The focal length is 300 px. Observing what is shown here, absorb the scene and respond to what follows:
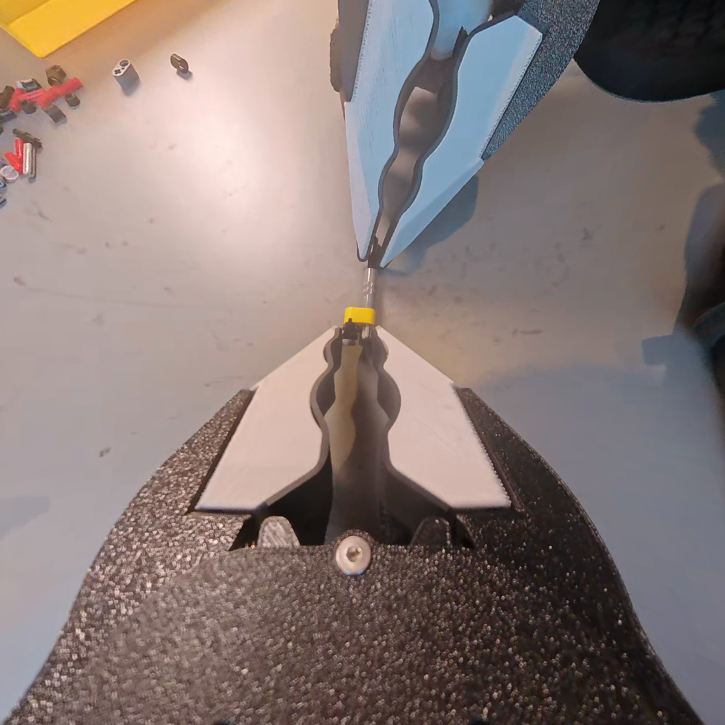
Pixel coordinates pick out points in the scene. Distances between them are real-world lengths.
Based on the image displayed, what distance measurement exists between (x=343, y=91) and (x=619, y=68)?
7.81 inches

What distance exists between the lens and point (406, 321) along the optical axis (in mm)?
160

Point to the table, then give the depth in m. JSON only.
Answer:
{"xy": [196, 235], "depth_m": 0.174}

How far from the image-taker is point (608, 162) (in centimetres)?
18.5

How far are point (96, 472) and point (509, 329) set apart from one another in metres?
0.212

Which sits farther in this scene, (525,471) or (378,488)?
(378,488)

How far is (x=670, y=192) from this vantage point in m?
0.179

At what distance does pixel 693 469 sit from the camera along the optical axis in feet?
0.458

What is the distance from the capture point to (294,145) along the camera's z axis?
7.52 inches

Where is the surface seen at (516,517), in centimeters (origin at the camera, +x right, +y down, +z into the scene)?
(3.1, 3.2, 6.2)

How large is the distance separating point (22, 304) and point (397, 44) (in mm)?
220

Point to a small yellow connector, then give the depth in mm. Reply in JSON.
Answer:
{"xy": [359, 315], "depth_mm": 149}

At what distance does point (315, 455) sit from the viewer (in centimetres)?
7.5

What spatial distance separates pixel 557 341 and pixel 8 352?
0.282m

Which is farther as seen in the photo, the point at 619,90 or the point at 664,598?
the point at 619,90

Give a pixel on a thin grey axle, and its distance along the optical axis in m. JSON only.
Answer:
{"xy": [369, 288], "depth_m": 0.159}

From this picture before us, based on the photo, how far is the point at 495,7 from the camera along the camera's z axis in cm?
11.7

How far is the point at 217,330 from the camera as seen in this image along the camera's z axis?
159 mm

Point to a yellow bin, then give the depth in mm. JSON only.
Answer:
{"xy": [59, 23], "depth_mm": 200}

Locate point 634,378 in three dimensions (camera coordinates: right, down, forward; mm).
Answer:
(135, 8, 151)

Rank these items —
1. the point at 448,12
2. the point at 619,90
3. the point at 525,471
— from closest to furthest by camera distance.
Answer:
the point at 525,471
the point at 448,12
the point at 619,90
